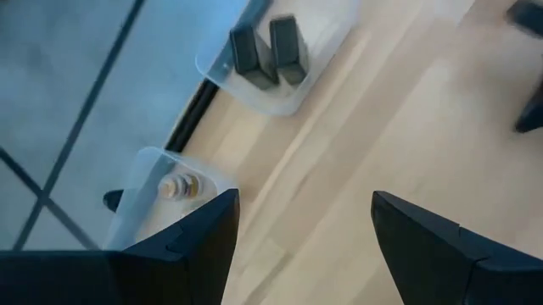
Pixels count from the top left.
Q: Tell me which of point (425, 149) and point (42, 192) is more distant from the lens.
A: Point (42, 192).
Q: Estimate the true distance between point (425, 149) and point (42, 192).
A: 2.16 metres.
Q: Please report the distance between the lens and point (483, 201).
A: 0.32 metres.
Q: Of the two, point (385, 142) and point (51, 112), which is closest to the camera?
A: Point (385, 142).
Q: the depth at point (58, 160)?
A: 1.67 metres.
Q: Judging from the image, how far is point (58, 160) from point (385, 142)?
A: 1.98 metres.
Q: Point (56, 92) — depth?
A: 1.70 metres.
